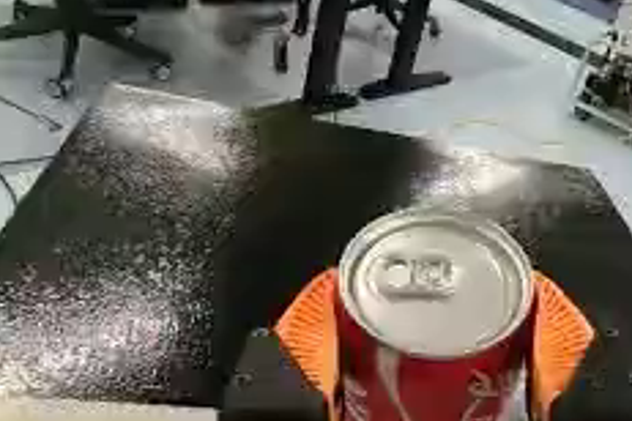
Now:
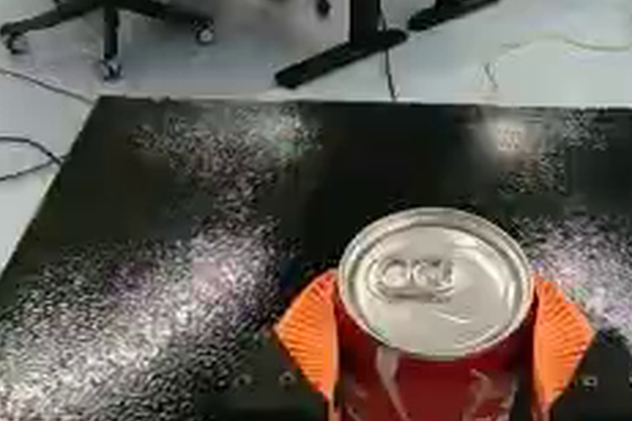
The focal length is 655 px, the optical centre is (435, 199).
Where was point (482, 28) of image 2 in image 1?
[429, 105]
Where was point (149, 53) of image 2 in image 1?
[102, 79]
